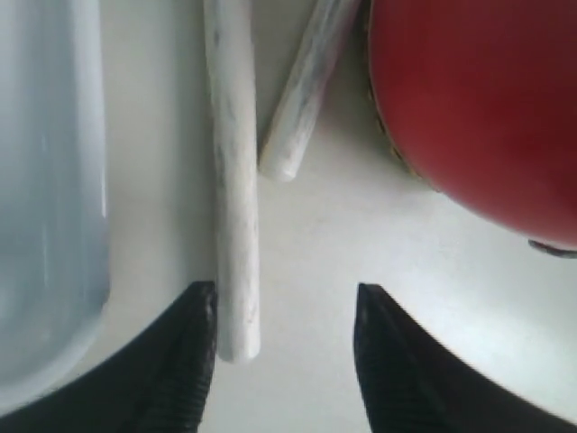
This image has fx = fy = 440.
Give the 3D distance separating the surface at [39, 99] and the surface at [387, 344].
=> 10.7 centimetres
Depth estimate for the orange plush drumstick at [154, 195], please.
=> Can't see any orange plush drumstick
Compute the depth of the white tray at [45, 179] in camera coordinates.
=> 12.3 centimetres
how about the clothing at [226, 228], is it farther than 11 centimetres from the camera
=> Not in frame
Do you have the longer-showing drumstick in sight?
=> Yes
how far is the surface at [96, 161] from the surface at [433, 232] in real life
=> 13.4 centimetres
